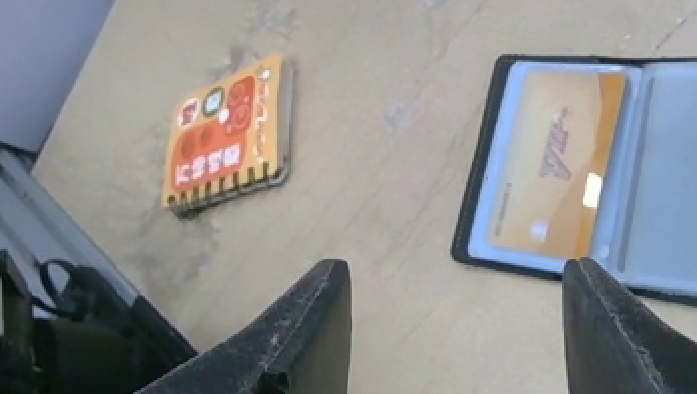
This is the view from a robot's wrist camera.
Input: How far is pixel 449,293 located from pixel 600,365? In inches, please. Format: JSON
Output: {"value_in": 12.3}
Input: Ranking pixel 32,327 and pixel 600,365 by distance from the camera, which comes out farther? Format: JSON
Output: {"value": "pixel 32,327"}
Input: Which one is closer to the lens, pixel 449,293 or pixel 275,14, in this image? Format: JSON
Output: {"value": "pixel 449,293"}
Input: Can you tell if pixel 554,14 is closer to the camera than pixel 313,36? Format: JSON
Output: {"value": true}
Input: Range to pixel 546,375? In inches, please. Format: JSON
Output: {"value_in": 14.5}
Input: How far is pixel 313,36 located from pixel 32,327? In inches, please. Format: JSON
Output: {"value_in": 9.0}
